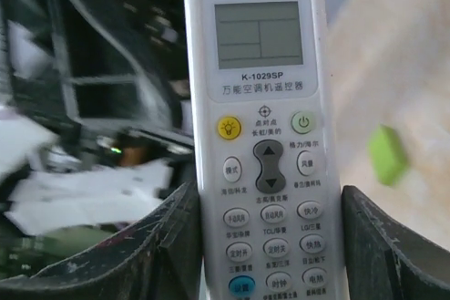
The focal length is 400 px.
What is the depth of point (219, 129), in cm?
12.9
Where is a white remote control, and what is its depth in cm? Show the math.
Position in the image: (270, 190)
Edge pixels: (195, 153), (333, 142)
Span in pixels = √((333 − 195)² + (153 − 142)²) = 138 px
True span ≈ 4.6 cm
Distance = focal length × true span / span in pixels = 400 × 4.6 / 138 = 13.3 cm
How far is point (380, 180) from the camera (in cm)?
32.3
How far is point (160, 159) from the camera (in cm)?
48.0
